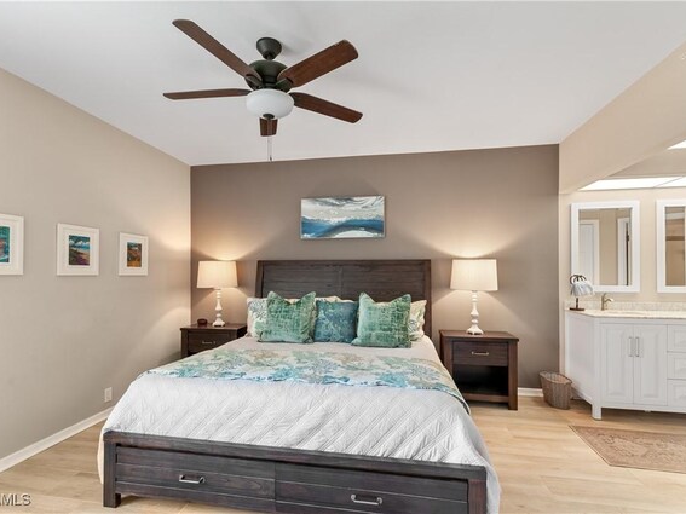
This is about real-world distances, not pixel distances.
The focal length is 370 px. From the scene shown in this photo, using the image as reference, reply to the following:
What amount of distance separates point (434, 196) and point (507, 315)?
60.0 inches

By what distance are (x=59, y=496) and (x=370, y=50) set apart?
3.28m

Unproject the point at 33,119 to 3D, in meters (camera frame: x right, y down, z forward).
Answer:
(-2.28, -1.01, 2.63)

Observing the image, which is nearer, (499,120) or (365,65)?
(365,65)

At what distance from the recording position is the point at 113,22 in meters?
1.98

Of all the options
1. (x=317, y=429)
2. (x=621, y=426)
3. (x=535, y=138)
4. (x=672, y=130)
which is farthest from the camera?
(x=535, y=138)

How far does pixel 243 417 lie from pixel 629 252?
4069 mm

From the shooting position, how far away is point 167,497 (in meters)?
2.03

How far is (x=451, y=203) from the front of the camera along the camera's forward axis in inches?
163

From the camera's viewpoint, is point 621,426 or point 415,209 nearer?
point 621,426

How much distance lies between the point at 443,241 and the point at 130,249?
10.8ft

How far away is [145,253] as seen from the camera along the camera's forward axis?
3773 millimetres

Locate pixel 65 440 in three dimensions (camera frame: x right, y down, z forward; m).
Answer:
(-2.18, 1.45, 2.82)

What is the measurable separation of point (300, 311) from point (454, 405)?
1.83m

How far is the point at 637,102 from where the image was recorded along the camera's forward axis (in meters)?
2.69

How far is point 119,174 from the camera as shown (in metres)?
3.44

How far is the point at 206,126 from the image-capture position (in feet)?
11.1

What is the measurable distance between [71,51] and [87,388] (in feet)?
8.54

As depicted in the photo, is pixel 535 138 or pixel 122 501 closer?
pixel 122 501

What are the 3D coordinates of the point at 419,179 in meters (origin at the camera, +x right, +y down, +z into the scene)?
(0.87, -0.89, 4.21)

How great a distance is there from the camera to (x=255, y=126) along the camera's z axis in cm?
343

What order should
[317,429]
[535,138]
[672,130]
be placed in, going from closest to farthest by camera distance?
[317,429] → [672,130] → [535,138]

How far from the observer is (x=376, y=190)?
4.27 meters
